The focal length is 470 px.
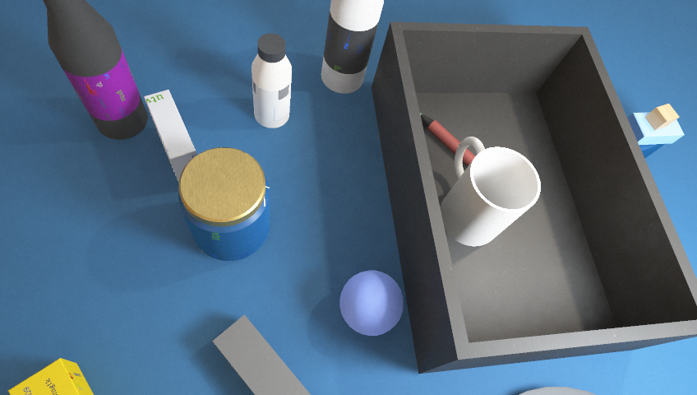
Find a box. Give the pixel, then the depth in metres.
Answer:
(171,130), 0.503 metres

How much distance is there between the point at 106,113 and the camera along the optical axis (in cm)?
52.2

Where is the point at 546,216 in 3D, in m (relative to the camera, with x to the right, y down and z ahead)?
(0.255, 0.025, 0.607)

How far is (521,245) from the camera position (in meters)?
0.583

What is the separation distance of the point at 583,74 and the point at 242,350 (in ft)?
1.703

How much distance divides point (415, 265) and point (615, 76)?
0.498 m

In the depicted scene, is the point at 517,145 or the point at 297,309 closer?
the point at 297,309

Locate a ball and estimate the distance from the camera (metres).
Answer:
(371, 303), 0.461 metres

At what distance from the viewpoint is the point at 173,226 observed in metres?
0.533

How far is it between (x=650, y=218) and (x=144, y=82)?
61.9 cm

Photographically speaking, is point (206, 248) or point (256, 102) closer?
point (206, 248)

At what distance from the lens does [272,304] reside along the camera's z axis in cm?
51.2

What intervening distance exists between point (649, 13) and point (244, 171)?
2.564ft

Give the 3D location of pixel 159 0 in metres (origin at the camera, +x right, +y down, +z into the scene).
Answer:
(-0.270, -0.282, 0.675)

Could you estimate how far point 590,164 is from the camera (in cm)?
58.7

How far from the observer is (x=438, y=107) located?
2.162ft

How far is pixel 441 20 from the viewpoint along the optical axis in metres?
0.738

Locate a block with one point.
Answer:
[662, 117]

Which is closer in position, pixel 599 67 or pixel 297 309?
pixel 297 309

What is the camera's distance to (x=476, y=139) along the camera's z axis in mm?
535
